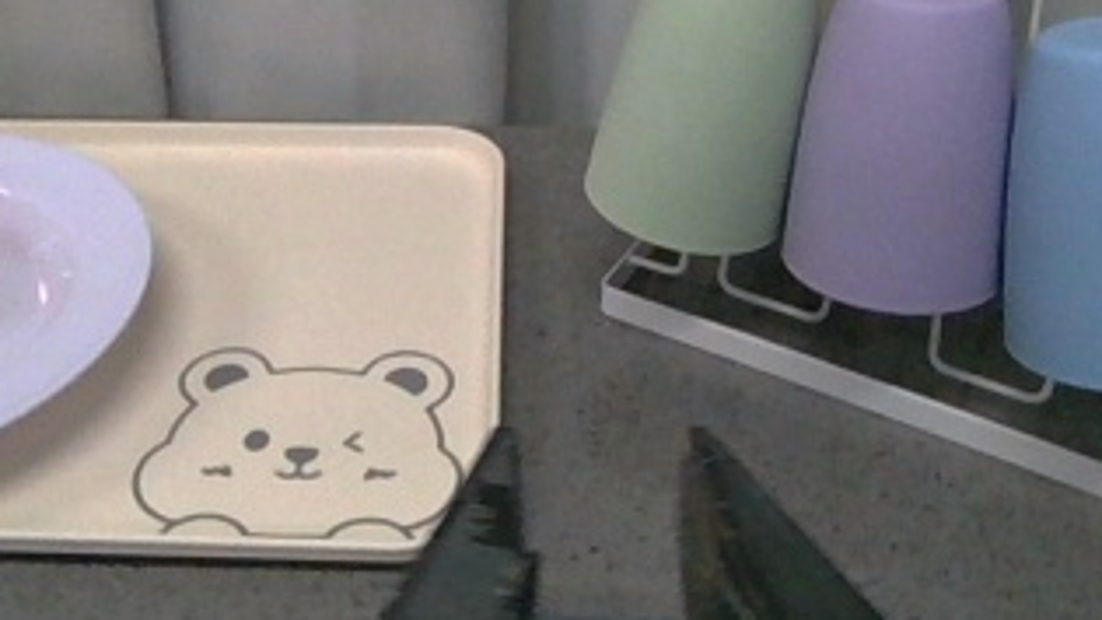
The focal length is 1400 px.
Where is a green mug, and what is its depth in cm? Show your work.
Location: (687, 169)
Endpoints: (617, 68), (803, 104)
Size in the image = √((803 − 617)² + (104 − 68)²) = 189 px
Physical size ≈ 6.7 cm
Depth = focal length × physical size ÷ size in the image = 1400 × 6.7 ÷ 189 = 49.6 cm
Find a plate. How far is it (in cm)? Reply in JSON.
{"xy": [19, 236], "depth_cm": 60.9}
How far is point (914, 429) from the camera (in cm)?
51.4
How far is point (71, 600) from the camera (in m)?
0.45
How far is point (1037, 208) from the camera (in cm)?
44.4
